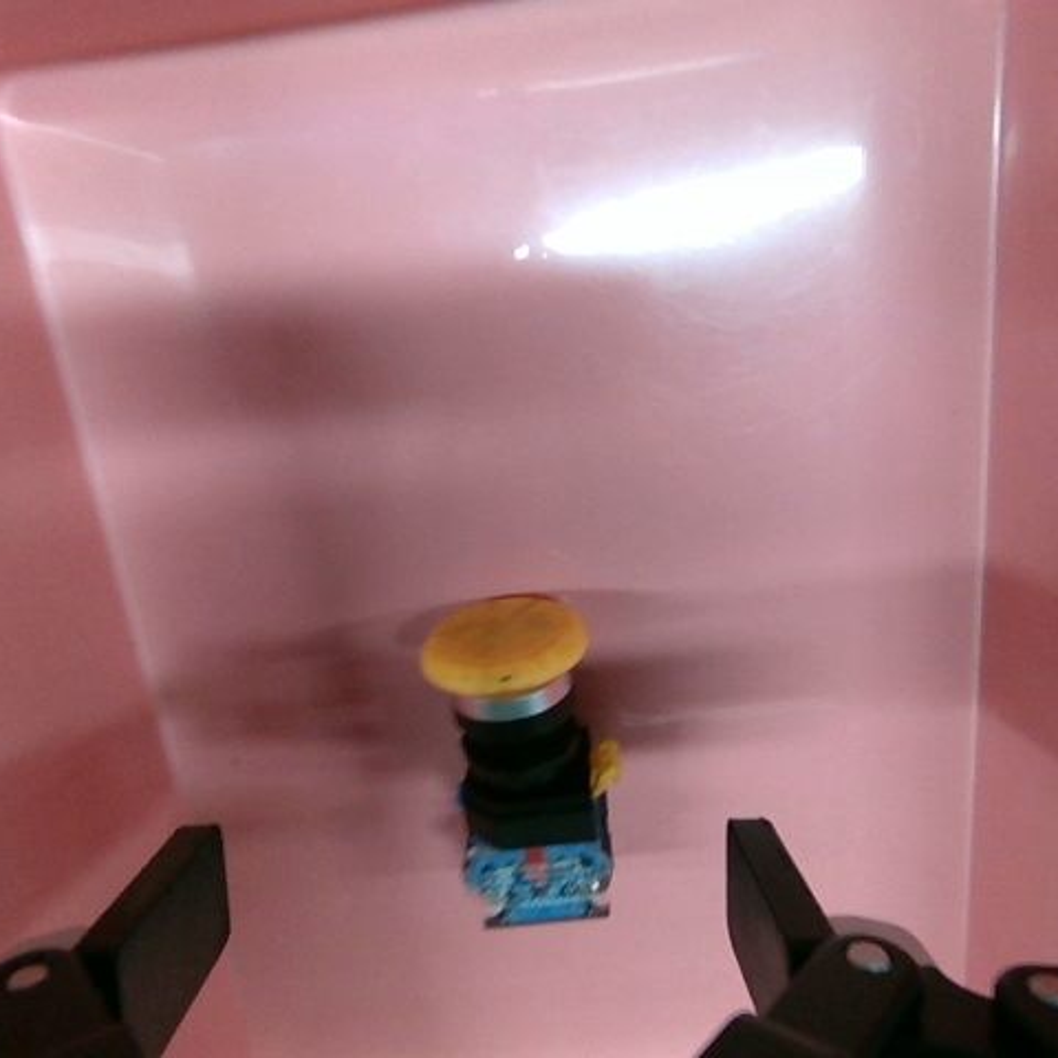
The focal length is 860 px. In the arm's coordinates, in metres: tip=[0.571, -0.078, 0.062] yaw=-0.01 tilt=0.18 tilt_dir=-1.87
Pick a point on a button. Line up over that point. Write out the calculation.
Button: pixel (516, 748)
Going straight down, the gripper lands at: (492, 753)
Gap right in the picture ≈ 0.005 m
Gap up in the picture ≈ 0.001 m
Picture right, in the arm's axes = (cos(yaw), sin(yaw)) = (cos(-0.01), sin(-0.01)) = (1.000, -0.010)
Picture up, in the arm's axes = (-sin(yaw), cos(yaw)) = (0.010, 1.000)
Move = gap right * picture right + gap up * picture up = 0.005 * (1.000, -0.010) + 0.001 * (0.010, 1.000) = (0.005, 0.001) m
Goal = tip + move = (0.571, -0.078) + (0.005, 0.001) = (0.576, -0.077) m
Length of the move = sqrt(0.005^2 + 0.001^2) = 0.005 m
Lined up already (within 0.02 m)? 0.005 < 0.02, so yes
